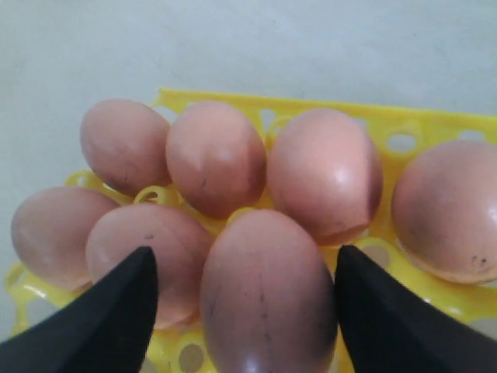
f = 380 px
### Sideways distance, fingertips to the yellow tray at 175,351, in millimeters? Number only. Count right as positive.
-24

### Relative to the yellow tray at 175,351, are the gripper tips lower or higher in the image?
higher

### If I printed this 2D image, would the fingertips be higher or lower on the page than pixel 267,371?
higher

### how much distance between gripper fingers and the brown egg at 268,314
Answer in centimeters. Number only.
2.5

